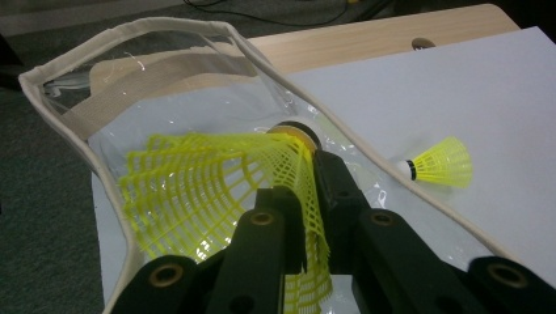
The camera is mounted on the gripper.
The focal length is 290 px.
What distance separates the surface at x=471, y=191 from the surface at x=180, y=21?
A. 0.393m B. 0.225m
A. 0.393m
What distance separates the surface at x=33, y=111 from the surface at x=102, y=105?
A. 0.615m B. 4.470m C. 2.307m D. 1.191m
D. 1.191m
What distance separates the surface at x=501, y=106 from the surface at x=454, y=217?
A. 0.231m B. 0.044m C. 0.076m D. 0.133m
A. 0.231m
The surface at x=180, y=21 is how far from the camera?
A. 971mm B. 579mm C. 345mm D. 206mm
D. 206mm
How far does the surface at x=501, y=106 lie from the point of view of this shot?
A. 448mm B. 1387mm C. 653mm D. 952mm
A. 448mm
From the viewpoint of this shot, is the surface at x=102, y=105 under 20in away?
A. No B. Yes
B. Yes
